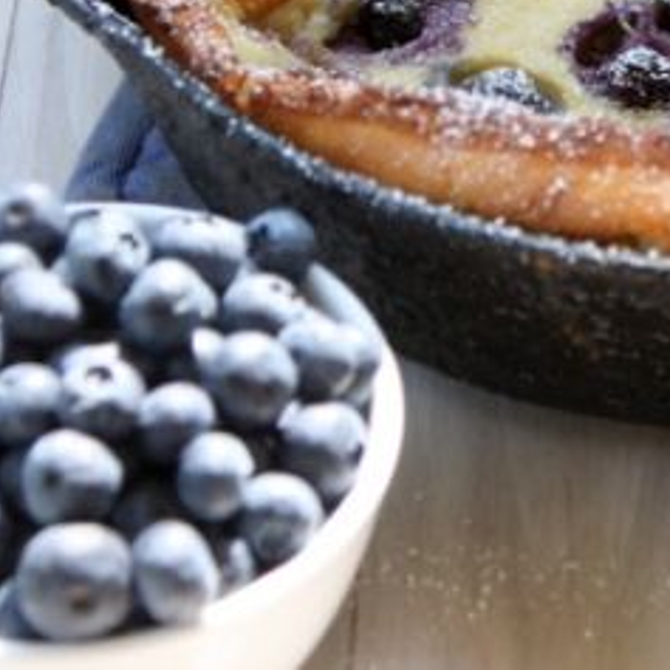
Set the gripper width for the fresh blueberry @ (74, 580): how wide is it? (Unit: cm) Format: JSON

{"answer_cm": 1.8}

